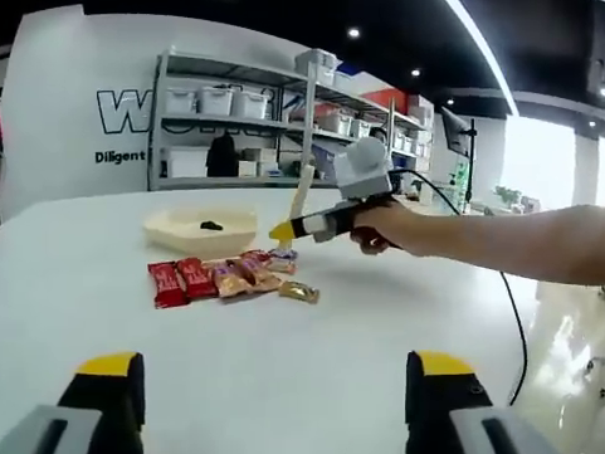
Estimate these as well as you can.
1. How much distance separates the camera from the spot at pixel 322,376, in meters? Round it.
0.18 m.
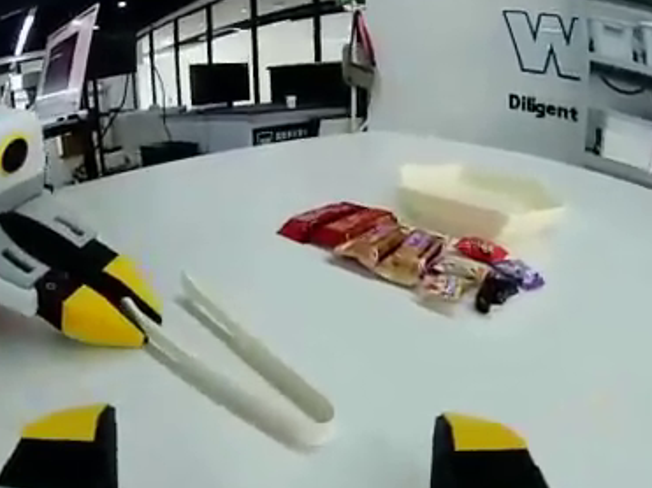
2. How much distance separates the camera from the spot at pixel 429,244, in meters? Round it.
0.28 m.
